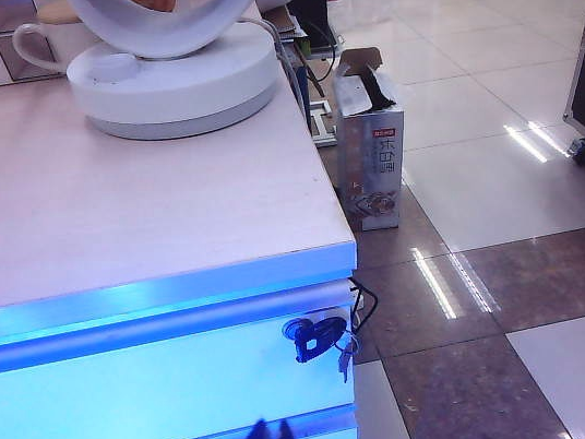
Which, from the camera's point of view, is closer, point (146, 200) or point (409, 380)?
point (146, 200)

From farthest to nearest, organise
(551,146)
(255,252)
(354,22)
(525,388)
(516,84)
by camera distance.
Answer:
(354,22) > (516,84) > (551,146) > (525,388) > (255,252)

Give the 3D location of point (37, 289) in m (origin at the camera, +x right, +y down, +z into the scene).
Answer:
(-0.159, 0.044, 0.319)

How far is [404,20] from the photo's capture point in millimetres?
3216

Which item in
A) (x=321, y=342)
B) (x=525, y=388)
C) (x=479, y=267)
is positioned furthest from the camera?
(x=479, y=267)

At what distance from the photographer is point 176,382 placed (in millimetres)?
379

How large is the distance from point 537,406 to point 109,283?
100.1 centimetres

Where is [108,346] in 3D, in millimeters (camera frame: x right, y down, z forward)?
(-125, 87, 345)

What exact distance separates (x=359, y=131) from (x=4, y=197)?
1.05m

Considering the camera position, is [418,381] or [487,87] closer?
[418,381]

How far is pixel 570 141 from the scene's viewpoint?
1.84 m

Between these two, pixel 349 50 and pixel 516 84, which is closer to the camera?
pixel 349 50

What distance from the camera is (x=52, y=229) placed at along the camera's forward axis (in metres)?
0.37

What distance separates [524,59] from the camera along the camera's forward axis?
8.230 ft

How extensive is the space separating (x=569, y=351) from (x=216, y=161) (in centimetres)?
104.1

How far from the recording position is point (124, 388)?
374 millimetres

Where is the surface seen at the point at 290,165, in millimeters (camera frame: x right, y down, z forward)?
(-1, -44, 410)

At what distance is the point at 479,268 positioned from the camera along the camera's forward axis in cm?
135.5

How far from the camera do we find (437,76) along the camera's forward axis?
2441 millimetres

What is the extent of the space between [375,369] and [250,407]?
0.77 metres

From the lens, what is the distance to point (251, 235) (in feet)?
1.12

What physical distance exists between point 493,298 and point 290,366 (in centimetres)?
101.8

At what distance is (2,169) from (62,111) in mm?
118
